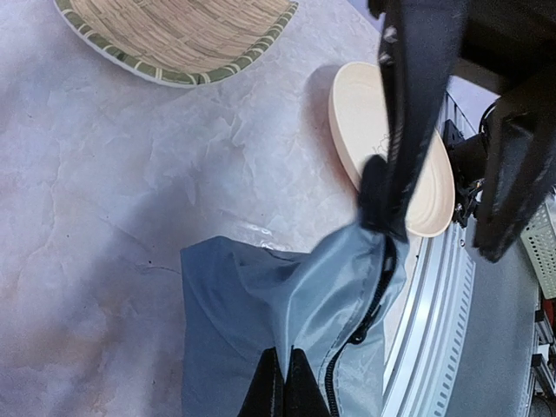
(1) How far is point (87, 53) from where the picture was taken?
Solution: Around 168 mm
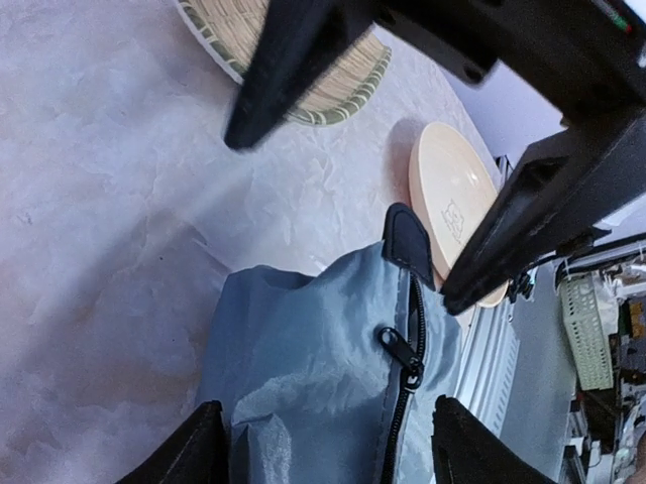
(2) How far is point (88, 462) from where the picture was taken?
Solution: Around 106 mm
